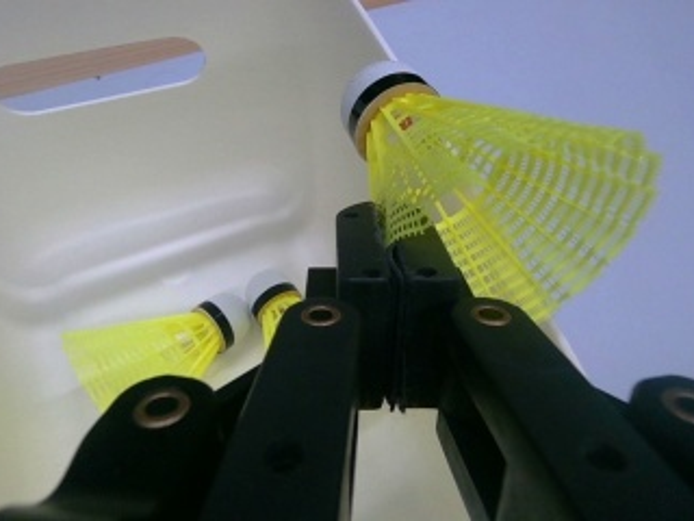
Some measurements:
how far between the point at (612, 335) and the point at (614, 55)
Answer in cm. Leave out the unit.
25.6

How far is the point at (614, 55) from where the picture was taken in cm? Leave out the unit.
40.0

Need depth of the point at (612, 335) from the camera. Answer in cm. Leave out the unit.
28.9

